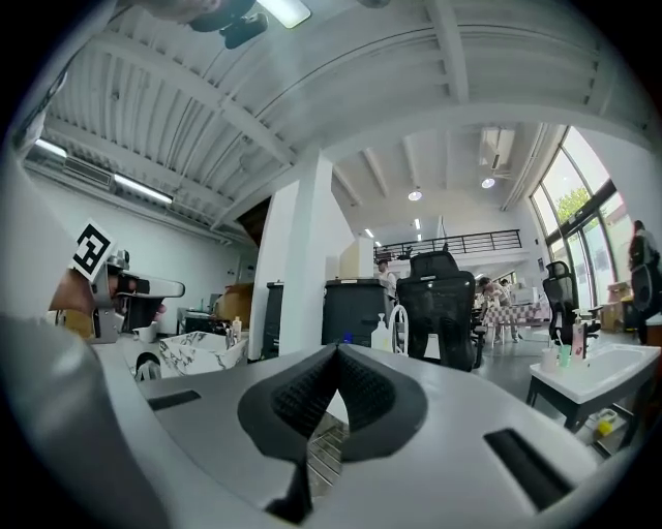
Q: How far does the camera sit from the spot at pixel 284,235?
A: 2.10 metres
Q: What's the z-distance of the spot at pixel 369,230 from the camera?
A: 7.11 metres
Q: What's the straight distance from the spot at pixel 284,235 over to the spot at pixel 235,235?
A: 2.33 metres
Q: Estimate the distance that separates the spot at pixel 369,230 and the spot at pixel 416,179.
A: 3.01 metres
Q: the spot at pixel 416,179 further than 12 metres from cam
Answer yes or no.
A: no
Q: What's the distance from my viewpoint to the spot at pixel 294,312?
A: 1.05 metres
